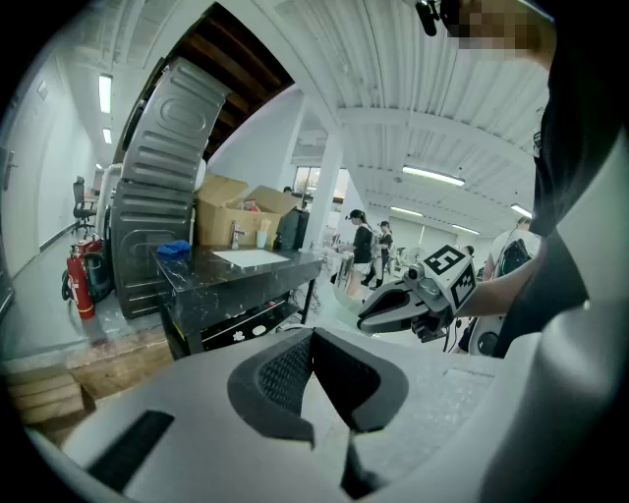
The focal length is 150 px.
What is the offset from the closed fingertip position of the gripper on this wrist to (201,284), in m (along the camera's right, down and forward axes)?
(-0.327, 0.039, 0.253)

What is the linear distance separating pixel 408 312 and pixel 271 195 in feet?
4.925

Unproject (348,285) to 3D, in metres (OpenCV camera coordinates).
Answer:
(0.592, 0.566, 2.458)

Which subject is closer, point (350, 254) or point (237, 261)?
point (237, 261)

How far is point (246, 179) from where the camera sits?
165.0 cm

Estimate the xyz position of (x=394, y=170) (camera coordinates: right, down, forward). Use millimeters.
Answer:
(1928, -1955, 3021)

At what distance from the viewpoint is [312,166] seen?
3.698 m

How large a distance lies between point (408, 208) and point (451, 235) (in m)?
1.914

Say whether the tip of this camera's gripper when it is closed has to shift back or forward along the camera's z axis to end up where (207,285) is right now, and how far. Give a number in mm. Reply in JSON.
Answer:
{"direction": "forward", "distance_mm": 259}

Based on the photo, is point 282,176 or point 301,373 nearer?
point 301,373

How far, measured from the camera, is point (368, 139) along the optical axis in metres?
2.224

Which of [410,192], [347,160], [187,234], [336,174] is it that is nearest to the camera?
[187,234]

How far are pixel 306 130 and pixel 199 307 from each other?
129.55 inches

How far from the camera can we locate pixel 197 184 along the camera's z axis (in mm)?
828

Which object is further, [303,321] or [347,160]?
[347,160]

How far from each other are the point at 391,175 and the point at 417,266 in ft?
13.353

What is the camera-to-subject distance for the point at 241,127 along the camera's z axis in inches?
63.98

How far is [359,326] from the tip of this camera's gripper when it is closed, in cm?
12.9

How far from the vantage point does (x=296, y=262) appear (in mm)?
883

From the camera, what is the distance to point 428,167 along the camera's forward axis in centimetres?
229.1

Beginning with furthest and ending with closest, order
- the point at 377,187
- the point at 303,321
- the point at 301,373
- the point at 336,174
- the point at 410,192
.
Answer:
the point at 377,187 → the point at 410,192 → the point at 336,174 → the point at 303,321 → the point at 301,373

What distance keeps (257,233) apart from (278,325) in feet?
2.338

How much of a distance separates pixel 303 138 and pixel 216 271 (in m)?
3.364

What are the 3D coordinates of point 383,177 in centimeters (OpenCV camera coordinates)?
(187.7, -201.2, 351.3)

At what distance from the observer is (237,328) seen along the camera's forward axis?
84.6 centimetres

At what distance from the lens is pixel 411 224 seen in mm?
4529

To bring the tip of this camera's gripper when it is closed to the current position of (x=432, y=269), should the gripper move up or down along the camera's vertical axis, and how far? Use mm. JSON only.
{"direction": "up", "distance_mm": 27}
